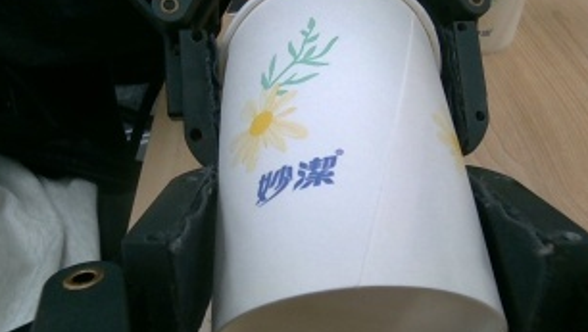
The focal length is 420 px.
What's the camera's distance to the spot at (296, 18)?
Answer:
around 9.0 centimeters
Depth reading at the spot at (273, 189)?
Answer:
around 7.0 centimeters
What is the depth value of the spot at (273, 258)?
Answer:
around 6.4 centimeters
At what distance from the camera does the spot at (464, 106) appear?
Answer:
around 11.9 centimeters
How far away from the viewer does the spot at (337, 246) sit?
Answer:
around 6.1 centimeters
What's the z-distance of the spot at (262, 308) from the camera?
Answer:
around 6.2 centimeters
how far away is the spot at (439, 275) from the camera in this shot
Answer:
around 6.0 centimeters
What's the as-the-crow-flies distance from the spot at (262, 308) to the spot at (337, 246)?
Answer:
around 1.4 centimeters
